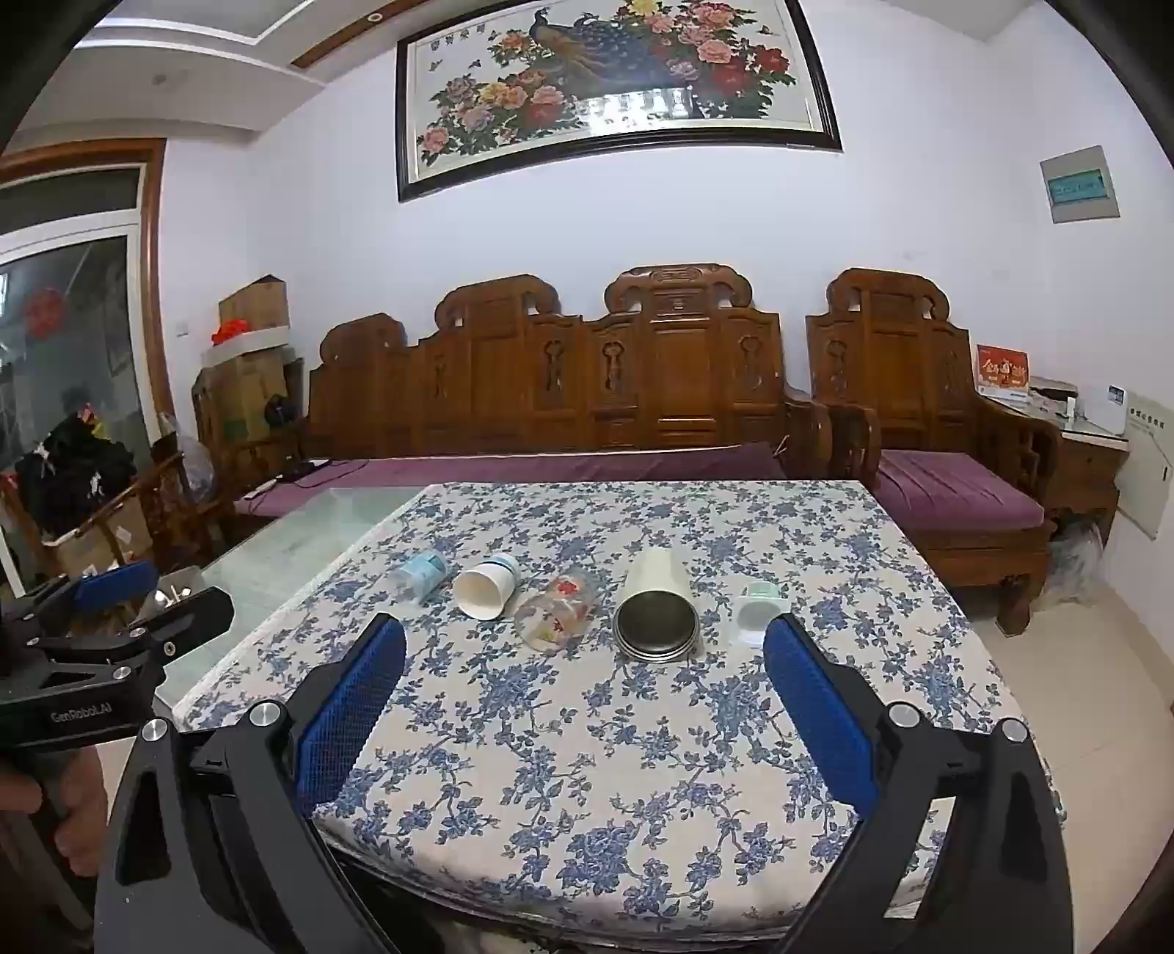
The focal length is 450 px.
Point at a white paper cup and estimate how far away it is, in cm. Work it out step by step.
Position in the image: (483, 591)
Edge pixels: (467, 614), (503, 553)
Span in pixels = √((503 - 467)² + (614 - 553)²) = 71 px
Real span ≈ 9.5 cm
Depth = focal length × real span / span in pixels = 450 × 9.5 / 71 = 60.2 cm
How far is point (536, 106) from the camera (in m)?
1.30
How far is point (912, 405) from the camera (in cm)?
129.3
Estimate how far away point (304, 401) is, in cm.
202.3
